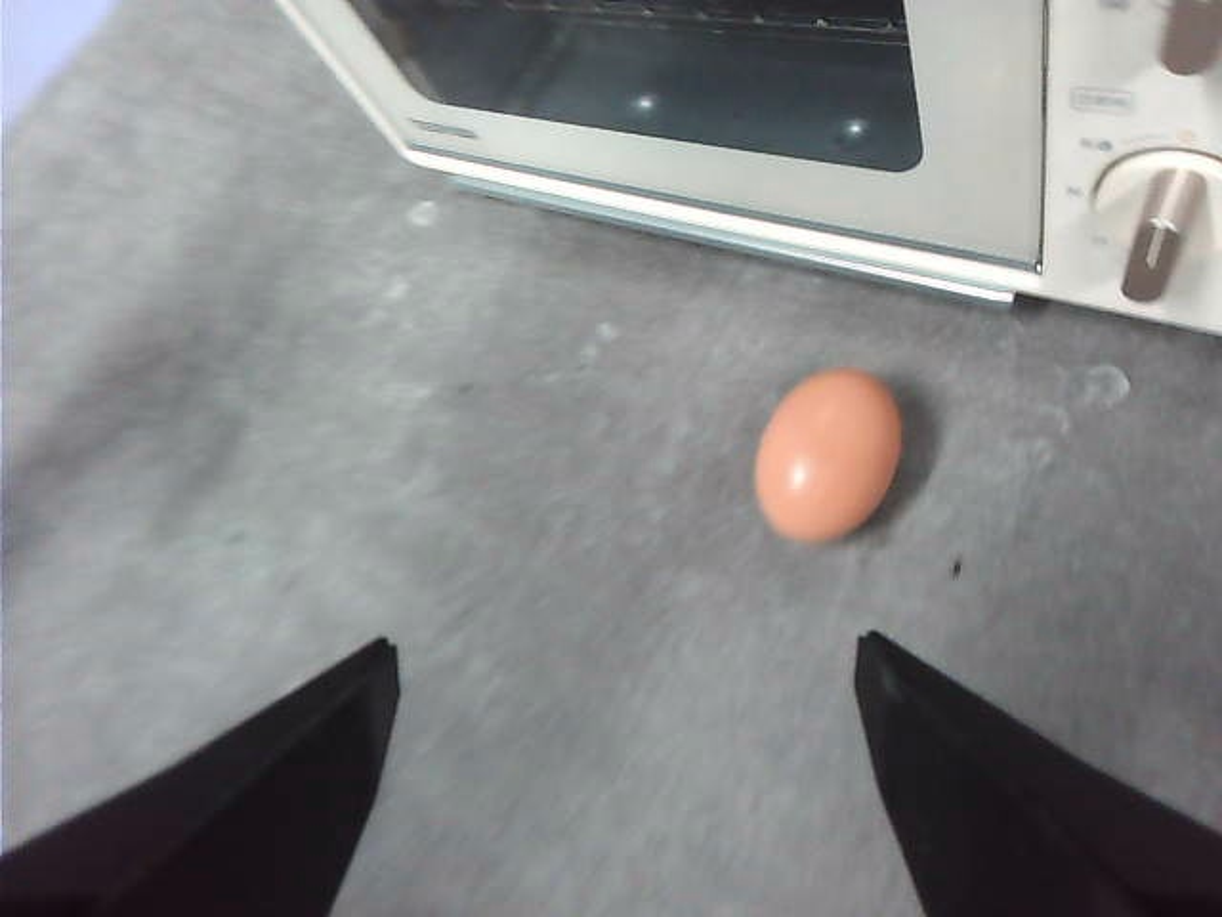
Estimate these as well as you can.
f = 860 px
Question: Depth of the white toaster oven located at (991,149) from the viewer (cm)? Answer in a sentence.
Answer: The range from the camera to the white toaster oven located at (991,149) is 23.1cm.

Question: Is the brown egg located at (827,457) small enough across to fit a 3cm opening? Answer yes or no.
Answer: No

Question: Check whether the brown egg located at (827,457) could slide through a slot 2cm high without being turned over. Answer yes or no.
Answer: No

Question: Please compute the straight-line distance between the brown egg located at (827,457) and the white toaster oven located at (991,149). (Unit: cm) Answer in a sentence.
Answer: The brown egg located at (827,457) and the white toaster oven located at (991,149) are 9.6cm apart.

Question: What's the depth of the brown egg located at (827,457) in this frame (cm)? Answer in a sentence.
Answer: The depth at the brown egg located at (827,457) is 26.5cm.

